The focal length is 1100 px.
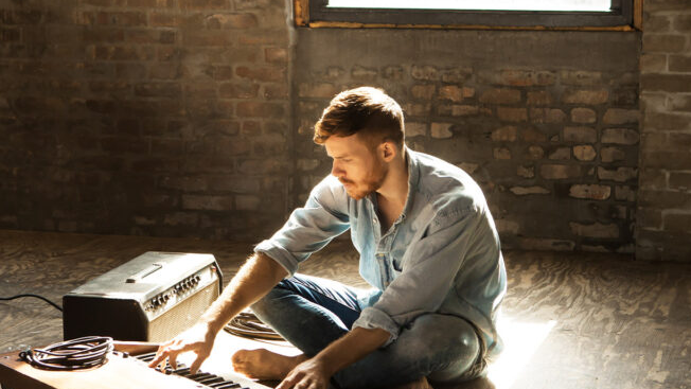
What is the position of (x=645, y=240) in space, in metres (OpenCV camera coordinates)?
(1.38, 0.21, 5.03)

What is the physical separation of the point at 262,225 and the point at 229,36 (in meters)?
0.94

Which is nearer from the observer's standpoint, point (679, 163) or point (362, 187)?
point (362, 187)

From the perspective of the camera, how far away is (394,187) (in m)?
3.10

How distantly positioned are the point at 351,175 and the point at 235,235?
2657mm

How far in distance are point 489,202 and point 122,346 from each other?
2559 mm

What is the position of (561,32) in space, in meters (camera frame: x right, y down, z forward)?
(1.00, -0.75, 5.10)

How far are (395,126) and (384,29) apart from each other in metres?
2.37

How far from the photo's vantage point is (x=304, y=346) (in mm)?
3238

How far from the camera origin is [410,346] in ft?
9.90

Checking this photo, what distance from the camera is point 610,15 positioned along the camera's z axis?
5.04 m

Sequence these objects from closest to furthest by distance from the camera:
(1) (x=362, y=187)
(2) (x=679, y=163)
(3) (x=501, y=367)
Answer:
(1) (x=362, y=187) < (3) (x=501, y=367) < (2) (x=679, y=163)

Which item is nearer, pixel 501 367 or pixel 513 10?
pixel 501 367

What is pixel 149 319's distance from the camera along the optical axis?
3.43 metres

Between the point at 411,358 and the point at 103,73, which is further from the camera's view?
the point at 103,73

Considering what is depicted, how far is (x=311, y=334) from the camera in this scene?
10.6ft

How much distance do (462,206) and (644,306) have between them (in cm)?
156

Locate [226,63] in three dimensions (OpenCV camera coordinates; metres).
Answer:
(-0.58, -0.64, 5.39)

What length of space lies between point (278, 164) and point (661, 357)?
238 cm

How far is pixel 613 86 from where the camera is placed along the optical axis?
5074mm

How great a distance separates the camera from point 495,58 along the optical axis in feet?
17.0

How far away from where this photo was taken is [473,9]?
204 inches

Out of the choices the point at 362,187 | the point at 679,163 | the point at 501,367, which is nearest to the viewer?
the point at 362,187
